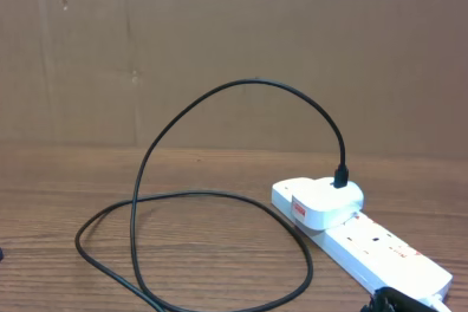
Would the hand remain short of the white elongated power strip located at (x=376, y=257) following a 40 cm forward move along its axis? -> No.
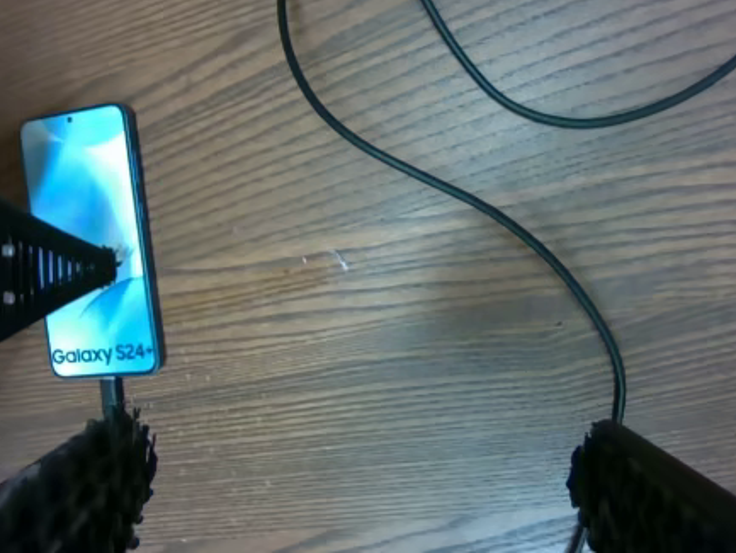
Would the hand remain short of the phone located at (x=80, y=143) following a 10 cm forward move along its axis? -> Yes.
